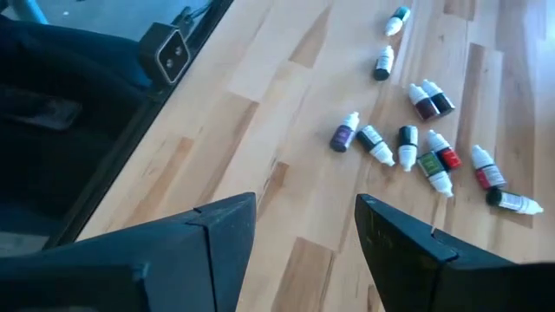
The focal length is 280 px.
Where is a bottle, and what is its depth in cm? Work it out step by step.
Pixel: (368, 137)
Edge pixels: (362, 129), (392, 165)
Span in the image = √((392 - 362)² + (165 - 129)²) = 47 px
True span ≈ 4.7 cm
Distance from the camera = focal length × true span / span in the image = 280 × 4.7 / 47 = 28.0 cm
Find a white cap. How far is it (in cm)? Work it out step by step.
Pixel: (438, 143)
Edge pixels: (431, 130), (441, 149)
Span in the image = √((441 - 431)² + (149 - 130)²) = 21 px
True span ≈ 2.3 cm
Distance from the camera = focal length × true span / span in the image = 280 × 2.3 / 21 = 30.7 cm
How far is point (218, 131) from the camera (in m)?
0.297
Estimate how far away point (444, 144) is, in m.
0.292
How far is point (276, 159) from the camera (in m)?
0.290
